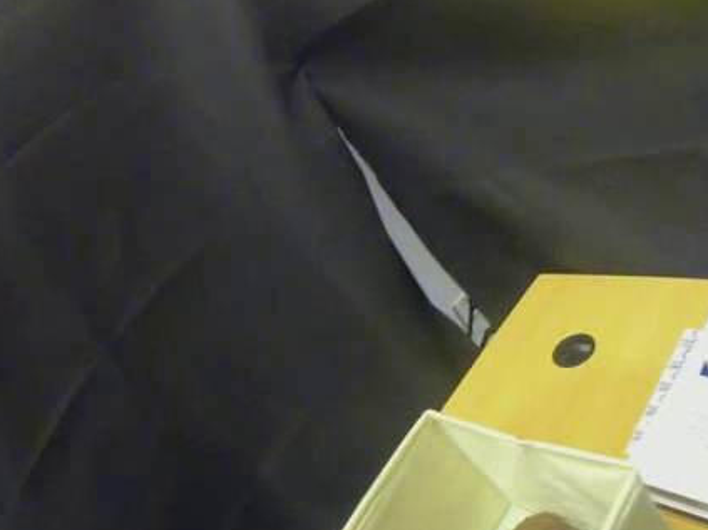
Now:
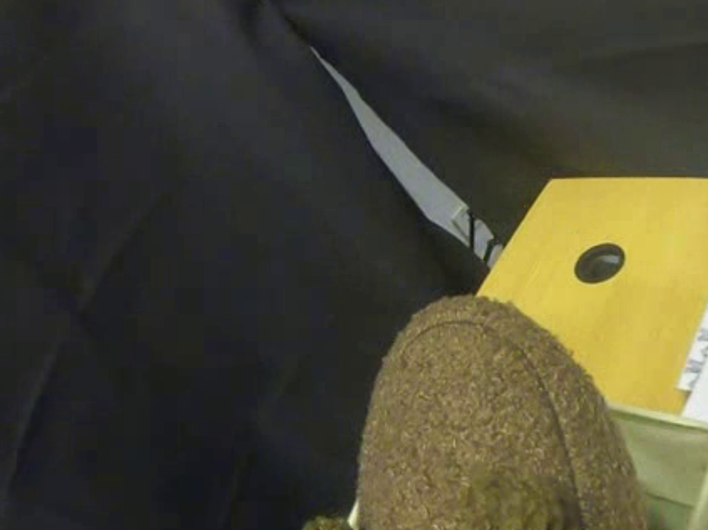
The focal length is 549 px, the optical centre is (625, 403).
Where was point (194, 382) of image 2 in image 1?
[207, 423]
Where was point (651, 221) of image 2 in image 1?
[620, 315]
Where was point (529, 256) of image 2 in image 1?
[515, 343]
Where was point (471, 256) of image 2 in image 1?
[467, 342]
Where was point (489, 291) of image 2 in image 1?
[477, 371]
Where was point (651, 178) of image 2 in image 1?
[625, 275]
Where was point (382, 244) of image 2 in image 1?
[387, 321]
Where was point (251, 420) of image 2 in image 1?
[254, 466]
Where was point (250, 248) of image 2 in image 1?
[270, 310]
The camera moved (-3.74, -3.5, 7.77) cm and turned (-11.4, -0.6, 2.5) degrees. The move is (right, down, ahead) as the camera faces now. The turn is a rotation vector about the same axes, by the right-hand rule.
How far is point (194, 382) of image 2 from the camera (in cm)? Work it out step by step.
Same point in image 1: (207, 423)
Lens distortion: too large to triangulate
Depth ~ 58.4 cm
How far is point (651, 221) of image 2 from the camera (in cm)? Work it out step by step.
Same point in image 1: (620, 315)
Lens distortion: too large to triangulate
Depth ~ 58.8 cm
